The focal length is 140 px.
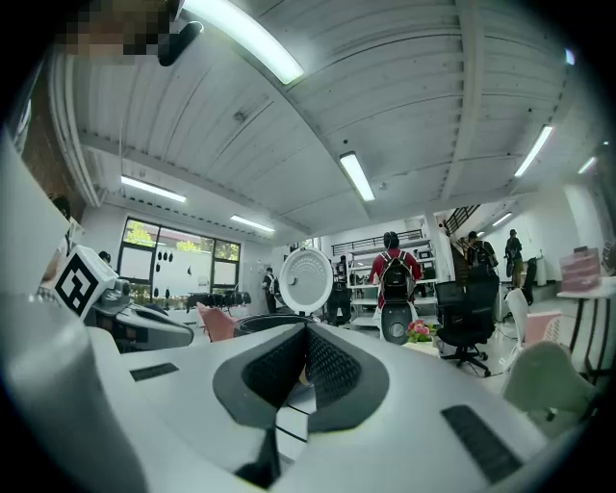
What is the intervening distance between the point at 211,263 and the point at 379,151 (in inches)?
206.08

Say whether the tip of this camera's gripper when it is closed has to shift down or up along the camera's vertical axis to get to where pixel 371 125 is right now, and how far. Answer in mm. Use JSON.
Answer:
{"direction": "up", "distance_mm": 1668}

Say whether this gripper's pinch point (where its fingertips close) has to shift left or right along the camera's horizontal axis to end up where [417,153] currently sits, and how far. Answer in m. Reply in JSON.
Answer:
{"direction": "right", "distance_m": 1.787}

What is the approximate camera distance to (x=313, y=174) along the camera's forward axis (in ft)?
7.89

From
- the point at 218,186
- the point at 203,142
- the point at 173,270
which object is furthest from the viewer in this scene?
the point at 173,270

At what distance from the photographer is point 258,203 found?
3.26 metres

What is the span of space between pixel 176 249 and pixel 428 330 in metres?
5.24

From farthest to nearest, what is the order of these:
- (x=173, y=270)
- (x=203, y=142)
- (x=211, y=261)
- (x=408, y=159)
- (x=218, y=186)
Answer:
(x=211, y=261)
(x=173, y=270)
(x=218, y=186)
(x=408, y=159)
(x=203, y=142)

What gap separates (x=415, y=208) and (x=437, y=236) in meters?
0.96

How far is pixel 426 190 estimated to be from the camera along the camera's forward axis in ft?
8.69

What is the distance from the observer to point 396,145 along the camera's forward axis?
1.69 meters

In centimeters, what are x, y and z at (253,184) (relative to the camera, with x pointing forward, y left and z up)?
(257.8, 102.6, 129.0)

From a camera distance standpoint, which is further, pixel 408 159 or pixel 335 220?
pixel 335 220

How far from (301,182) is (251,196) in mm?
1176

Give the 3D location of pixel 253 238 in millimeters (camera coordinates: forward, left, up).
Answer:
(5413, 2048, 497)

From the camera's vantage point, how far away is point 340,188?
280.1cm

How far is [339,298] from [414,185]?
2.88 meters

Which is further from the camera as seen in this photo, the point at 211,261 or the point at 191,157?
the point at 211,261

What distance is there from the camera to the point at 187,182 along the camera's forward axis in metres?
2.02

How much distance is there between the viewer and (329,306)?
2.80 meters

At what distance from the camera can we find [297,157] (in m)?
2.01

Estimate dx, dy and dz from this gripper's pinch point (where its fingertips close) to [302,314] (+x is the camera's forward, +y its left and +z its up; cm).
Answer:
(46.2, 1.0, -20.5)

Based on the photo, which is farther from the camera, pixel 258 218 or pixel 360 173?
pixel 258 218

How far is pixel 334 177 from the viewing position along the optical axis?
2488 millimetres

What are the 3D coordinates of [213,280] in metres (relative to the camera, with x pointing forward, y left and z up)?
(4.211, 3.033, -0.954)

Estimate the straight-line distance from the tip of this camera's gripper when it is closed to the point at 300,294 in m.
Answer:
0.52

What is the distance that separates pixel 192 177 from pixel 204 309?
2254mm
